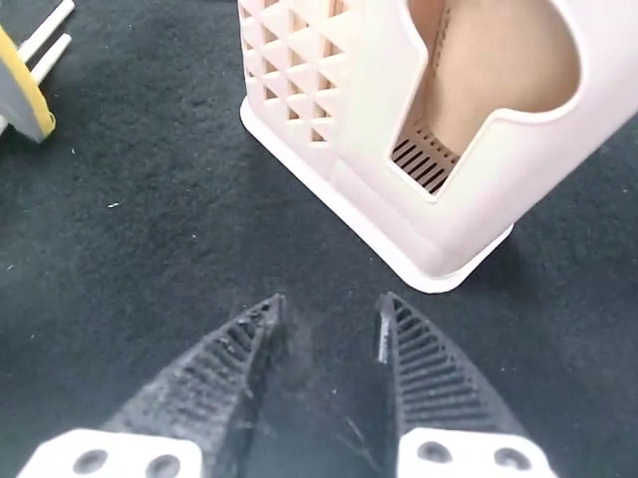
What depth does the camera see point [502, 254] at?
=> 0.214 metres
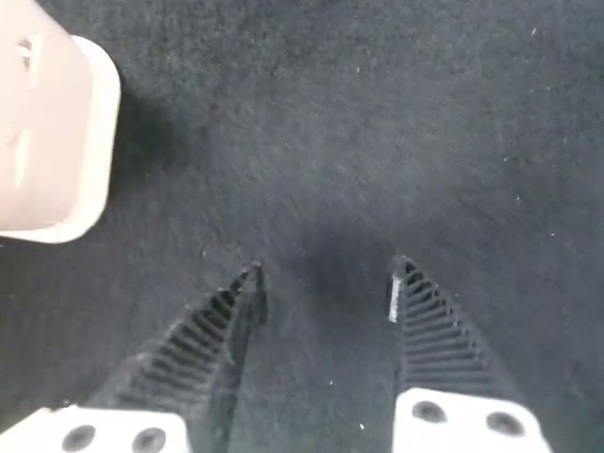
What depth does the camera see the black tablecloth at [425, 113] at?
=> 0.161 metres
